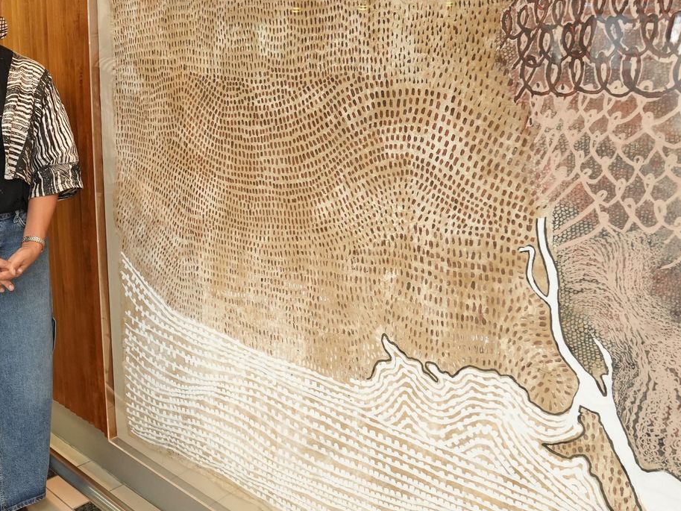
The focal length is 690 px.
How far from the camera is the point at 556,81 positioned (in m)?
1.35

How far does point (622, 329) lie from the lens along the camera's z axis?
1.38 metres

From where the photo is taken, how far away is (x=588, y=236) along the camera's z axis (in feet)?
4.53

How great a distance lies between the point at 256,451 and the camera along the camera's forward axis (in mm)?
2199

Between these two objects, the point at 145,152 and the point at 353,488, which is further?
the point at 145,152

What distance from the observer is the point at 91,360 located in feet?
9.56

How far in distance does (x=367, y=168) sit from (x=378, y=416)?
644mm

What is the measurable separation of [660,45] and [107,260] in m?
2.08

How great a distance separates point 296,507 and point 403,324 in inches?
30.2

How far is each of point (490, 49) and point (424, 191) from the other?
35cm

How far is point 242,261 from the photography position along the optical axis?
6.78ft

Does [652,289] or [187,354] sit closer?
[652,289]

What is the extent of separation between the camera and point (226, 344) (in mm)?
2190

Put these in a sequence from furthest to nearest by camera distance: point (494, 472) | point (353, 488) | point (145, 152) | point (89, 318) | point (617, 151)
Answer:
point (89, 318)
point (145, 152)
point (353, 488)
point (494, 472)
point (617, 151)

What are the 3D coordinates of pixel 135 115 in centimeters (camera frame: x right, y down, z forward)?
(-71, -49, 231)

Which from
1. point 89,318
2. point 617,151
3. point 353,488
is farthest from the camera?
point 89,318

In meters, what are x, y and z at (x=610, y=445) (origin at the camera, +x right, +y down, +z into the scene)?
(0.53, 0.37, 1.44)

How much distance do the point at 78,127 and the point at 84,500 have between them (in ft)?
4.96

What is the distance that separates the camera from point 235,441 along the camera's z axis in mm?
2264

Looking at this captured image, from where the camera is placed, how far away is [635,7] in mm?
1243

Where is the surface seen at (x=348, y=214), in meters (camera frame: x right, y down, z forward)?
(0.02, -0.11, 1.77)

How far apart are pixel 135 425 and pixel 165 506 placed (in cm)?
32
